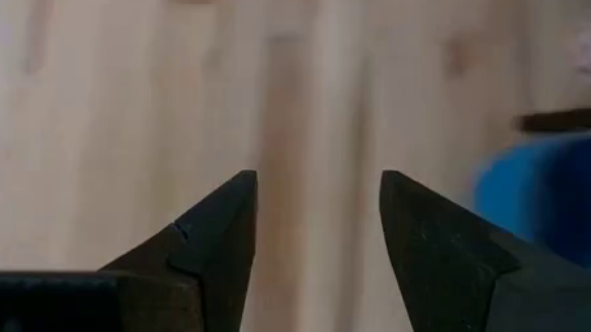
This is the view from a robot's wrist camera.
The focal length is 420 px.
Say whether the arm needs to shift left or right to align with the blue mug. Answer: right
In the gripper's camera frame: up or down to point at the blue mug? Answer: down
